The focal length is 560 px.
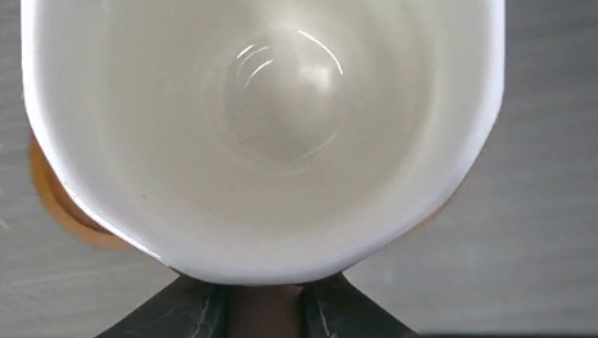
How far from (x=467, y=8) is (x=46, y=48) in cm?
7.1

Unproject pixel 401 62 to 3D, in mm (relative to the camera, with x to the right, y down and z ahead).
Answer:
(20, -21, 112)

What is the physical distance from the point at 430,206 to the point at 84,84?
0.064 meters

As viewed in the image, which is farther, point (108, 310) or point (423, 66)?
point (108, 310)

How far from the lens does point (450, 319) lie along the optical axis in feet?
1.022

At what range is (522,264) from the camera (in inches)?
12.00

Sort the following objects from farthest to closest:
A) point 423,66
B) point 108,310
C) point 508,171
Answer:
point 108,310
point 508,171
point 423,66

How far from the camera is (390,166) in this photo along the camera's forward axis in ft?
0.346

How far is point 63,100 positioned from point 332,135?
58mm

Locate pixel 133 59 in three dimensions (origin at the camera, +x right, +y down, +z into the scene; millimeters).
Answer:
(-33, -22, 109)

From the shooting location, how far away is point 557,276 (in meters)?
0.303

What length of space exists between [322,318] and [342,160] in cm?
4.2

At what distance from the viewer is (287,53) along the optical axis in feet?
0.422

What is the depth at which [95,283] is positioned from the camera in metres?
0.339

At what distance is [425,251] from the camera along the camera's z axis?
1.022 ft

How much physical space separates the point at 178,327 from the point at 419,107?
0.059 meters

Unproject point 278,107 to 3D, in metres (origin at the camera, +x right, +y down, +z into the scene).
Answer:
(-0.005, -0.014, 0.130)

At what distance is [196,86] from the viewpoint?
0.123m

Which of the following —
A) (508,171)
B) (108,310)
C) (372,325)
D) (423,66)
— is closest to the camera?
(372,325)

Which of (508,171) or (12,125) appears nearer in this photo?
(508,171)

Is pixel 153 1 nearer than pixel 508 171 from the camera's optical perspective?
Yes

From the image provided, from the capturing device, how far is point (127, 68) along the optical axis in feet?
0.355

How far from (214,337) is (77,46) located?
5.6 centimetres
